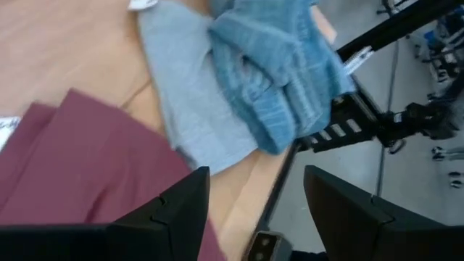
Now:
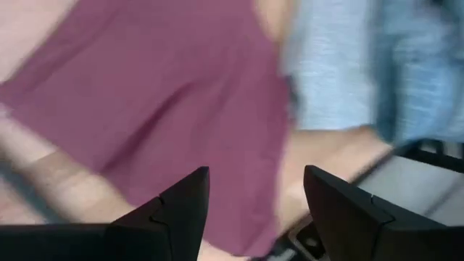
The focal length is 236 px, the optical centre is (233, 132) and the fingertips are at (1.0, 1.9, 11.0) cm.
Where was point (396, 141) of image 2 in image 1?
[280, 150]
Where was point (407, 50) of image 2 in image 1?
[248, 94]
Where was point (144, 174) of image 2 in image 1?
out of view
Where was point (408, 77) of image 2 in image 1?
[258, 110]
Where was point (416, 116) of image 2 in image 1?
[279, 129]
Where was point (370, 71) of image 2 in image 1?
[236, 115]
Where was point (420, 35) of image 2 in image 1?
[251, 82]
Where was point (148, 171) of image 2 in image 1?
out of view
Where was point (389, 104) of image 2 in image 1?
[261, 129]
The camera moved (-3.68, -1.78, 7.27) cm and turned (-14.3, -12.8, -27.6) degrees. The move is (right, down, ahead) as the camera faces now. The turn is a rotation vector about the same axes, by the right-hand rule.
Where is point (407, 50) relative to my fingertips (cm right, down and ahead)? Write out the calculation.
Same point in image 1: (248, 94)
Lens distortion: small
Without the rotation = (248, 94) rotated by (14.3, 12.8, 27.6) degrees = (337, 55)
Disparity in x = 337 - 407 = -70 px
Pixels from centre = 337 - 233 = 104 px
Depth = (focal length × move right - pixels from centre × move ahead) / disparity = (236 × (-3.68) - 104 × 7.27) / (-70) = (-868.48 - 756.08) / (-70) = -1624.56 / (-70) = 23.2 cm
Right of the camera ≈ 17.3 cm
Down from the camera ≈ -8.2 cm
Offset = (right, down, depth) - fingertips = (17.3, -8.2, 23.2) - (1.0, 1.9, 11.0) = (16.3, -10.1, 12.2) cm
Would the fingertips close on that exact spot? no
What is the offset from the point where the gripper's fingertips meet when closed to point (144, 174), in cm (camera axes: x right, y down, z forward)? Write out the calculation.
Same point in image 1: out of view, so can't triangulate
Estimated depth ≈ 17.0 cm
Right of the camera = (x - centre x) × depth / focal length = (144 - 233) × 17.0 / 236 = -6.4 cm
Down from the camera = (y - centre y) × depth / focal length = (174 - 132) × 17.0 / 236 = 3.0 cm
Offset = (right, down, depth) - fingertips = (-6.4, 3.0, 17.0) - (1.0, 1.9, 11.0) = (-7.4, 1.1, 6.0) cm
Would the fingertips close on that exact spot? no
